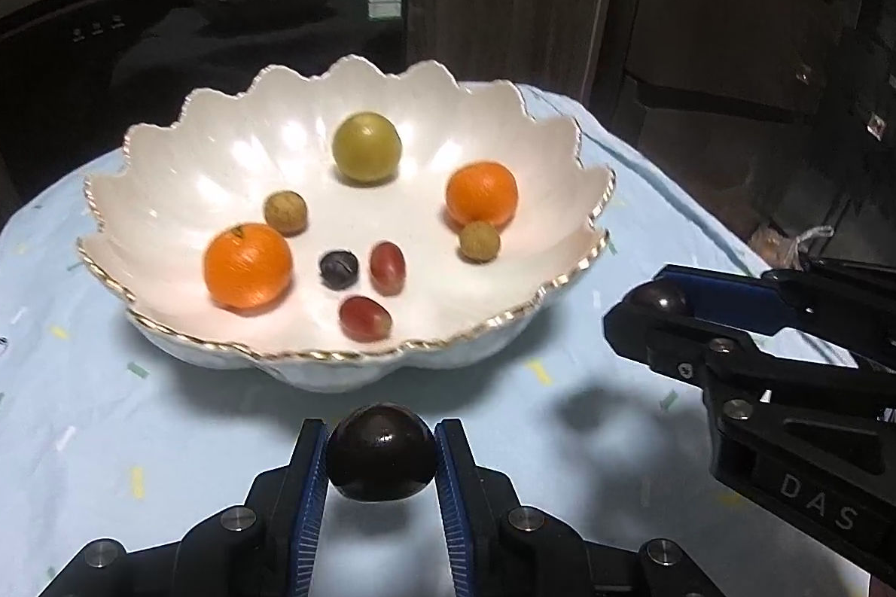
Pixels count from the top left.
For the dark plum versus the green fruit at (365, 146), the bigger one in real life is the green fruit.
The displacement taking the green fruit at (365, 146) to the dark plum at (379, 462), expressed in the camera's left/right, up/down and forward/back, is 9 mm to the right, 142 mm down and 177 mm back.
